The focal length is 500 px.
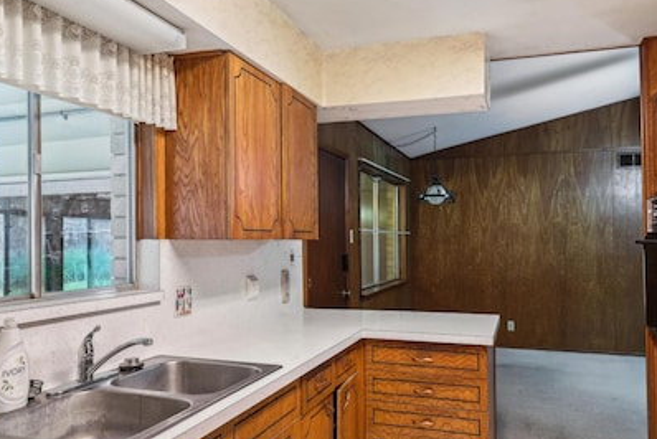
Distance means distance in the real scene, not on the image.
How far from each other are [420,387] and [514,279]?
418 cm

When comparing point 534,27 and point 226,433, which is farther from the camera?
point 534,27

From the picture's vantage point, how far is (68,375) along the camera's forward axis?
160 centimetres

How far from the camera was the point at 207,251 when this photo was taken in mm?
2311

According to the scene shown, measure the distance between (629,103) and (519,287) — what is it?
2488mm

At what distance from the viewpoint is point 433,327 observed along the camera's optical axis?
2434 millimetres

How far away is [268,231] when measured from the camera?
2.27 meters

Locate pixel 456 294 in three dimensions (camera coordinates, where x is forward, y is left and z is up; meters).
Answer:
(6.26, -1.65, -0.97)

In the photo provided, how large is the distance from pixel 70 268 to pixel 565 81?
4.25 m

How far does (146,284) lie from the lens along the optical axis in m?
2.03

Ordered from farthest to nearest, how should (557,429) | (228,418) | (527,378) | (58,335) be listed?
(527,378) → (557,429) → (58,335) → (228,418)

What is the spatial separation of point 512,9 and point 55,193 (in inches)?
81.5

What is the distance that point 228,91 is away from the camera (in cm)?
204

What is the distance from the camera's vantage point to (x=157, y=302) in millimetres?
1987

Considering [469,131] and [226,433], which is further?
[469,131]

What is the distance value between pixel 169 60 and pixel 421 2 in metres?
1.13

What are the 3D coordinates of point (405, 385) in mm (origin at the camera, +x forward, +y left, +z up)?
(2349, -374, -805)

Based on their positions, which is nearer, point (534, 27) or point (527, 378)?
point (534, 27)

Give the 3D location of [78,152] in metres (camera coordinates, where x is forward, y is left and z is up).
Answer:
(2.00, 0.96, 0.25)

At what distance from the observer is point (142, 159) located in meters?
2.08

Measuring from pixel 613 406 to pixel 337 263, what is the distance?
2.49 m

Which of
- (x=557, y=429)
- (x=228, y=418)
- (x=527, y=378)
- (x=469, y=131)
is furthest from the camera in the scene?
(x=469, y=131)

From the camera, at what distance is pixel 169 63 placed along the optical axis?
205 cm
